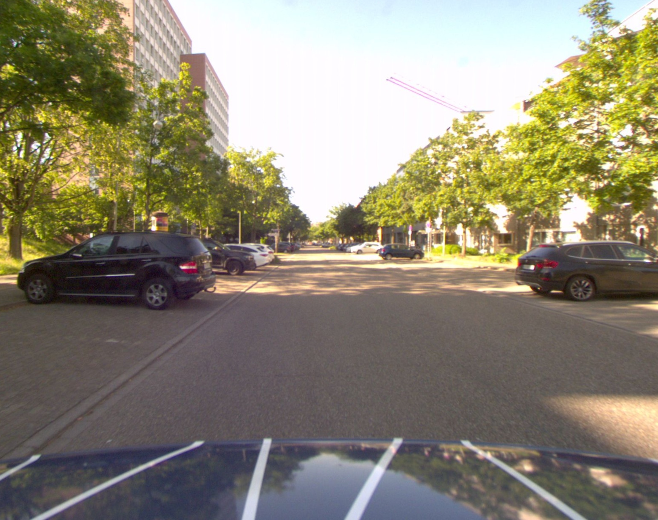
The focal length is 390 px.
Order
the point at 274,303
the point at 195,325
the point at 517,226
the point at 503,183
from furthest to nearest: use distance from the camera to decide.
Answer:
the point at 517,226
the point at 503,183
the point at 274,303
the point at 195,325

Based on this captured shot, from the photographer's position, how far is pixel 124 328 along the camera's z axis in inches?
268

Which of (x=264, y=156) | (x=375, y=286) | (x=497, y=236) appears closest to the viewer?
(x=375, y=286)

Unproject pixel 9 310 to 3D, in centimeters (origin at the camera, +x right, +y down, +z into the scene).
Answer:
(-698, 112, 745)

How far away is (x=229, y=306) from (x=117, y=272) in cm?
303

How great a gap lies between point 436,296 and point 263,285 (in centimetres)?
619

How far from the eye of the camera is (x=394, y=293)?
42.5 ft

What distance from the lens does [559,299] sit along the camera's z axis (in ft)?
39.7

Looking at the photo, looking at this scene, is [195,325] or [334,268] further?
[334,268]

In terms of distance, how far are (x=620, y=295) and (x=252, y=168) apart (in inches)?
972

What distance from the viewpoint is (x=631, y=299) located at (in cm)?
1215

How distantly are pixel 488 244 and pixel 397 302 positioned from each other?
3386 cm

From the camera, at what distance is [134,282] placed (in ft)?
26.1

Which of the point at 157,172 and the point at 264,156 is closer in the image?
the point at 157,172

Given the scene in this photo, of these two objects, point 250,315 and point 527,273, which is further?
point 527,273

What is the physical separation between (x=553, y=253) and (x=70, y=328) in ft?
38.3

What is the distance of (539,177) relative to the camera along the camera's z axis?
18.4 metres

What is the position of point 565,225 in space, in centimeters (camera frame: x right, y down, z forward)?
(1619, -250, 3020)

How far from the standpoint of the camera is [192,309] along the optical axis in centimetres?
909

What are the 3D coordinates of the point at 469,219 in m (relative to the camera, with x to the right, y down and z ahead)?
(10.86, -3.30, 33.14)

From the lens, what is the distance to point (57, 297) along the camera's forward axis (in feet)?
26.1

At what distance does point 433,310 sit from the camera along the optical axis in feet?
32.4

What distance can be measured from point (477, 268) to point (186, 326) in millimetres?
20494
